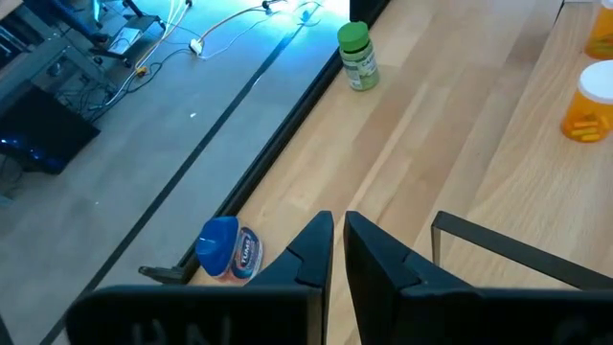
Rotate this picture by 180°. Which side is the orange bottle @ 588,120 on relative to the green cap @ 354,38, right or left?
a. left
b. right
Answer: a
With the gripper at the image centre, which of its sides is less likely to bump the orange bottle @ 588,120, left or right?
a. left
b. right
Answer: a
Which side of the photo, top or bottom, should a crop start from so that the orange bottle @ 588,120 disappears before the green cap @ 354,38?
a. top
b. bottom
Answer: b
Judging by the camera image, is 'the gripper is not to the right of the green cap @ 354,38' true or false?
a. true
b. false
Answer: a
